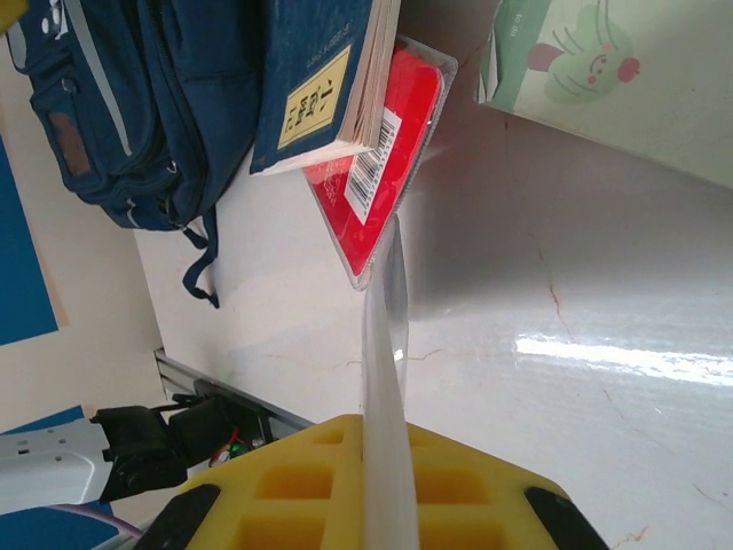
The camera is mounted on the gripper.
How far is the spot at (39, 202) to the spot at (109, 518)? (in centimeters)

48.9 centimeters

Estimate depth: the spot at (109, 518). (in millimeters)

426 millimeters

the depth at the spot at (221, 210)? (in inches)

16.8 inches

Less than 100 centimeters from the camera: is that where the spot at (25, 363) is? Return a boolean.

true

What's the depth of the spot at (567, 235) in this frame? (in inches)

7.0 inches

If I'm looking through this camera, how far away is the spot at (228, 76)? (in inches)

10.6 inches

